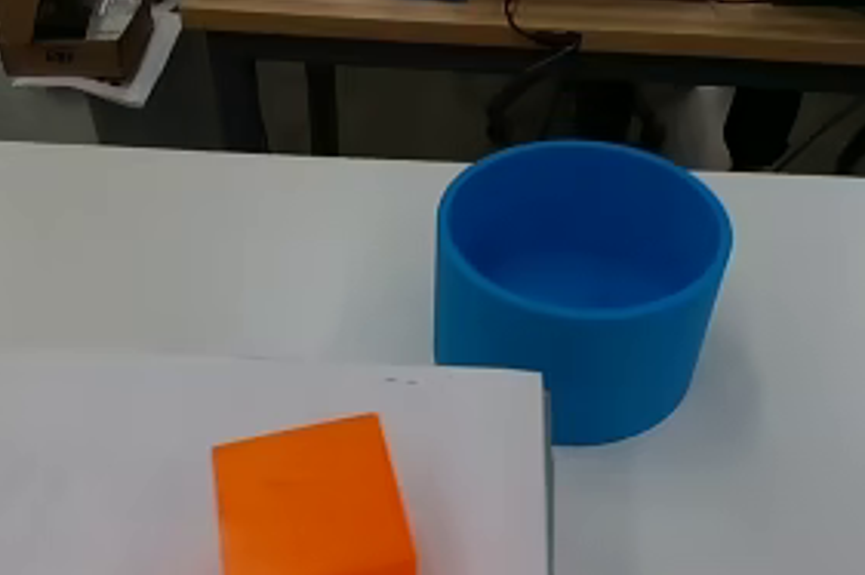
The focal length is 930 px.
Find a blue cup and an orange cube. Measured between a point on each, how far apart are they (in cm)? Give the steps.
Blue cup: pixel (589, 275), depth ~ 64.1 cm
Orange cube: pixel (318, 545), depth ~ 24.7 cm
Difference in the image plane ~ 18.1 cm
Depth difference = 64.1 - 24.7 = 39.4 cm
Distance = sqrt(difference in the image plane**2 + depth difference**2) = sqrt(18.1**2 + 39.4**2) = 43.4 cm
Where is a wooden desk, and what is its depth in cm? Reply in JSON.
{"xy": [349, 10], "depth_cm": 122.0}
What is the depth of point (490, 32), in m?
1.189
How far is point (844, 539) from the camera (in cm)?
49.6
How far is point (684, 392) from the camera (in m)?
0.564
